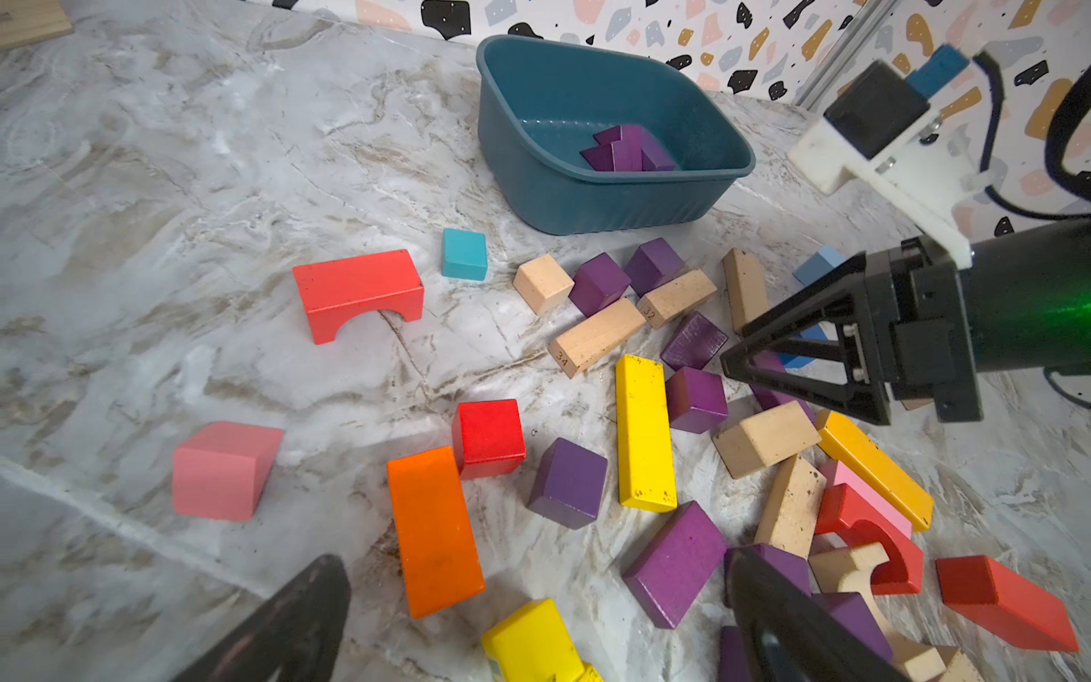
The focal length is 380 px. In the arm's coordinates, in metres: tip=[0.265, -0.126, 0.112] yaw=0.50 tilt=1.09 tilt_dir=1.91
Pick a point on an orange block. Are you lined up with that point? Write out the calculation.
Orange block: at (441, 566)
Going straight down, the gripper lands at: (486, 588)
Error right in the image ≈ -0.019 m
Error up in the image ≈ 0.007 m
Image right, in the arm's axes = (cos(yaw), sin(yaw)) = (cos(0.50), sin(0.50)) = (0.878, 0.479)
Image up, in the arm's axes = (-sin(yaw), cos(yaw)) = (-0.479, 0.878)
Move = error right · image right + error up · image up = -0.019 · (0.878, 0.479) + 0.007 · (-0.479, 0.878) = (-0.020, -0.003) m
New position = tip + move = (0.265, -0.126) + (-0.020, -0.003) = (0.245, -0.129) m
Length of the move = √((-0.020)² + (-0.003)²) = 0.02022 m
Lined up (within 0.02 m)? 0.02022 ≥ 0.02, so no
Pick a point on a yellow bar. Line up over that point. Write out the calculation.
Yellow bar: at (645, 458)
Going straight down, the gripper lands at: (486, 588)
Error right in the image ≈ 0.088 m
Error up in the image ≈ 0.063 m
Image right, in the arm's axes = (cos(yaw), sin(yaw)) = (cos(0.50), sin(0.50)) = (0.878, 0.479)
Image up, in the arm's axes = (-sin(yaw), cos(yaw)) = (-0.479, 0.878)
Move = error right · image right + error up · image up = 0.088 · (0.878, 0.479) + 0.063 · (-0.479, 0.878) = (0.047, 0.097) m
New position = tip + move = (0.265, -0.126) + (0.047, 0.097) = (0.312, -0.029) m
Length of the move = √(0.047² + 0.097²) = 0.108 m
Lined up already (within 0.02 m)? 0.108 ≥ 0.02, so no
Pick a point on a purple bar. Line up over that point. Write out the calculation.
Purple bar: at (668, 576)
Going straight down, the gripper lands at: (486, 588)
Error right in the image ≈ 0.095 m
Error up in the image ≈ 0.009 m
Image right, in the arm's axes = (cos(yaw), sin(yaw)) = (cos(0.50), sin(0.50)) = (0.878, 0.479)
Image up, in the arm's axes = (-sin(yaw), cos(yaw)) = (-0.479, 0.878)
Move = error right · image right + error up · image up = 0.095 · (0.878, 0.479) + 0.009 · (-0.479, 0.878) = (0.079, 0.053) m
New position = tip + move = (0.265, -0.126) + (0.079, 0.053) = (0.344, -0.073) m
Length of the move = √(0.079² + 0.053²) = 0.095 m
Lined up already (within 0.02 m)? 0.095 ≥ 0.02, so no
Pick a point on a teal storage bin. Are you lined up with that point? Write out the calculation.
Teal storage bin: at (558, 91)
Going straight down, the gripper lands at: (486, 588)
Error right in the image ≈ 0.034 m
Error up in the image ≈ 0.382 m
Image right, in the arm's axes = (cos(yaw), sin(yaw)) = (cos(0.50), sin(0.50)) = (0.878, 0.479)
Image up, in the arm's axes = (-sin(yaw), cos(yaw)) = (-0.479, 0.878)
Move = error right · image right + error up · image up = 0.034 · (0.878, 0.479) + 0.382 · (-0.479, 0.878) = (-0.153, 0.352) m
New position = tip + move = (0.265, -0.126) + (-0.153, 0.352) = (0.112, 0.226) m
Length of the move = √((-0.153)² + 0.352²) = 0.384 m
Lined up (within 0.02 m)? 0.384 ≥ 0.02, so no
